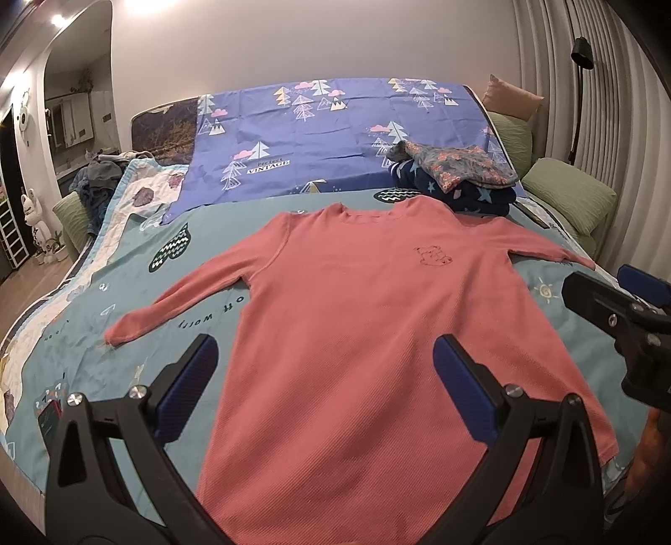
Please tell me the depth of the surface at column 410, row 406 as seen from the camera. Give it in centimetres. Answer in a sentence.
In camera coordinates, the surface at column 410, row 406 has a depth of 16.9 centimetres.

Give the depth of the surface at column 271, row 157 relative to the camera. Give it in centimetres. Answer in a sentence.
Along the camera's viewing axis, the surface at column 271, row 157 is 90.7 centimetres out.

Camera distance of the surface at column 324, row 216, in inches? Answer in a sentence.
The surface at column 324, row 216 lies at roughly 17.5 inches from the camera.

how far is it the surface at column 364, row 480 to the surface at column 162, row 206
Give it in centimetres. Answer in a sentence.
The surface at column 364, row 480 and the surface at column 162, row 206 sit about 100.8 centimetres from each other.

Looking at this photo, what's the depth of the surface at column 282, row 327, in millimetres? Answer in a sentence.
The estimated depth of the surface at column 282, row 327 from the camera is 256 millimetres.

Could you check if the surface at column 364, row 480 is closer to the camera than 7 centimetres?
no

